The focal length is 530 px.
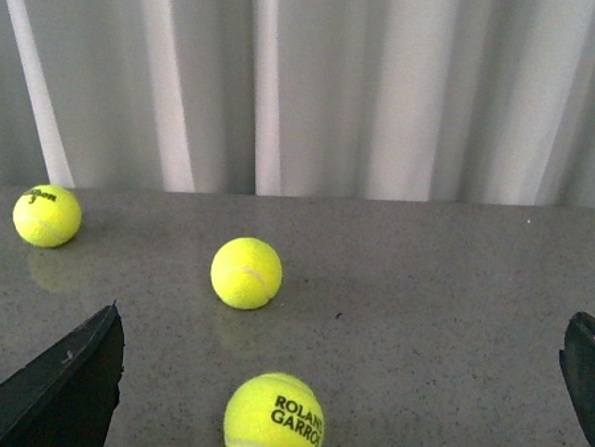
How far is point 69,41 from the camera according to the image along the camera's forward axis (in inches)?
24.43

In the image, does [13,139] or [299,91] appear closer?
[299,91]

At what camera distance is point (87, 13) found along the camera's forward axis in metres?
0.616

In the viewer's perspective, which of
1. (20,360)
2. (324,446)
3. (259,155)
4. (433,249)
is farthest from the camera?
(259,155)

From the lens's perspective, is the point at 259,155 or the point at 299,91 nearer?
the point at 299,91

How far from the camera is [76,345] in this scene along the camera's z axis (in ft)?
0.275

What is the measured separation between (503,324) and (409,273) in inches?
4.42

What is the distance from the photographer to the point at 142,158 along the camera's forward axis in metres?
0.735

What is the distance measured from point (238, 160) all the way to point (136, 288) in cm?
25.9

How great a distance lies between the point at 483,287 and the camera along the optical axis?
22.25 inches

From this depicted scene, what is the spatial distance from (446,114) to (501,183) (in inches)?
5.31

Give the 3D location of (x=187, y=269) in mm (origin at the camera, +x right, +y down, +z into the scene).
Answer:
(-121, 49, 576)

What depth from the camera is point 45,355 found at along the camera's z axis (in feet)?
0.268

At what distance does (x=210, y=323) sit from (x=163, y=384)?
0.268ft

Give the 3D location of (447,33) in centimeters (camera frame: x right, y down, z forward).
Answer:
(17.1, -21.7, 59.4)

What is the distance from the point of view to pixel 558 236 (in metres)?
0.661

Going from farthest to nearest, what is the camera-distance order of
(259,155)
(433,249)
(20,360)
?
(259,155), (433,249), (20,360)

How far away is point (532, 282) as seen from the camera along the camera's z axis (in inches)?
22.64

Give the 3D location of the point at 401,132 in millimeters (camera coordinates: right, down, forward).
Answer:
(133, -117, 677)

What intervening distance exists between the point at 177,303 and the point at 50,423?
0.463 meters

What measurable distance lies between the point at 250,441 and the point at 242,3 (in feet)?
1.604

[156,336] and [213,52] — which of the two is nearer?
[156,336]

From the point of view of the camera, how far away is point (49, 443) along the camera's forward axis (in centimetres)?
7.6
